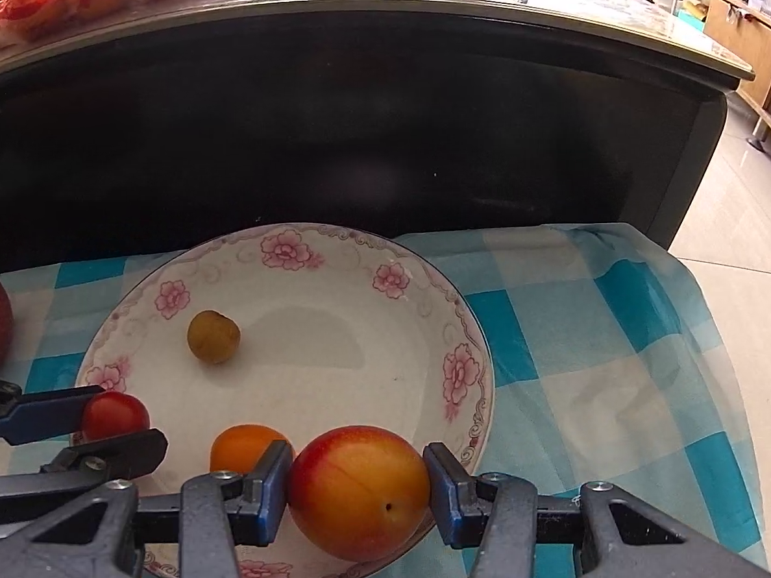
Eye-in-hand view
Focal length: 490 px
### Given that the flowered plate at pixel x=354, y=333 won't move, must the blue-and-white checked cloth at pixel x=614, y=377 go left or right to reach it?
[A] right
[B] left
[B] left

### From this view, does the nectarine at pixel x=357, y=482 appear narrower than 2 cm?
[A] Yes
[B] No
[B] No

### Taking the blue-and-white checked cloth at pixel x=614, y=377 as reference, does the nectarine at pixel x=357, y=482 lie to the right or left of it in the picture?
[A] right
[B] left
[B] left

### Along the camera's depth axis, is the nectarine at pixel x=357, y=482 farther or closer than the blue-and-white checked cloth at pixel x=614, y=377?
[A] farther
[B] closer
[B] closer

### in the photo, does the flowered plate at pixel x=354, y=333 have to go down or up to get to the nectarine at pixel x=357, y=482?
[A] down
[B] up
[A] down

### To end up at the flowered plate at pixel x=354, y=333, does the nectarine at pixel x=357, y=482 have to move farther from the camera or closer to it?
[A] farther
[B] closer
[A] farther

